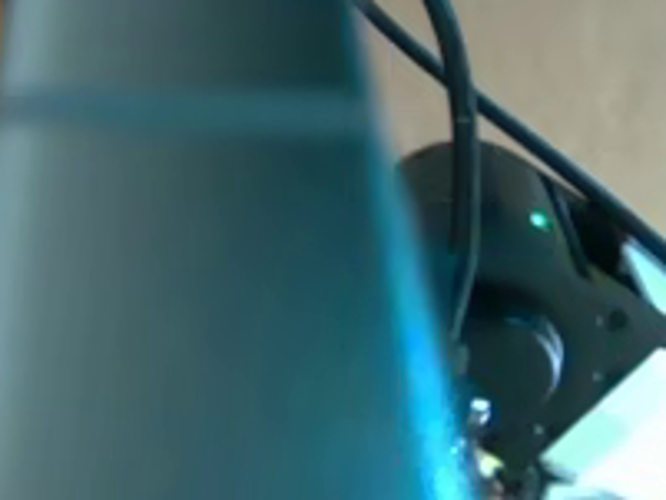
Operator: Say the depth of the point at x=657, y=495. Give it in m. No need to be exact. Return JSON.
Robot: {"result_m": 0.32}
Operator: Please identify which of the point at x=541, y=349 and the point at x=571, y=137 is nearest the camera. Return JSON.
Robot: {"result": "point at x=541, y=349"}
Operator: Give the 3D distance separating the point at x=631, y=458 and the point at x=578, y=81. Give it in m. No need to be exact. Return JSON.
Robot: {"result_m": 0.61}
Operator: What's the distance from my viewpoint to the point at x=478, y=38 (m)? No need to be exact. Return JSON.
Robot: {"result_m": 0.87}
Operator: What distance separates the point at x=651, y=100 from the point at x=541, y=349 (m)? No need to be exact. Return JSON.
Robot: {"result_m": 0.65}
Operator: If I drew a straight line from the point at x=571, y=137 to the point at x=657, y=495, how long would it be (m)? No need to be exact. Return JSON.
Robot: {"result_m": 0.61}
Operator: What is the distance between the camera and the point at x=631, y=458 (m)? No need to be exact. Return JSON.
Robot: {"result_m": 0.31}
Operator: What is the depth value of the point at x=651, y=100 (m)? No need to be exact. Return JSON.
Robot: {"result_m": 0.88}
